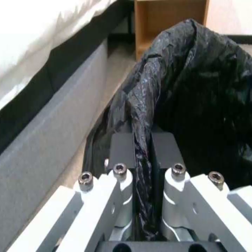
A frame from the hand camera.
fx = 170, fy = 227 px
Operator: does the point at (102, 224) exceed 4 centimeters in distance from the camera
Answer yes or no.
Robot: yes
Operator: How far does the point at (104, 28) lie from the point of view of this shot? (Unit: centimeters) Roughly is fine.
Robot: The camera is 83 centimeters from the point at (104, 28).
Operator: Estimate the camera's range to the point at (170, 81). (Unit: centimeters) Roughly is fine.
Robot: I'd estimate 17 centimeters.
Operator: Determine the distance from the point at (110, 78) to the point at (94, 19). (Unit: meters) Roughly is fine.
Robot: 0.33 meters
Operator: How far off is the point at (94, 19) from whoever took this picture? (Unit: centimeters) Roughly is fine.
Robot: That's 71 centimeters.
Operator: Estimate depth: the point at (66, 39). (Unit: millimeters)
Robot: Roughly 499 millimeters.
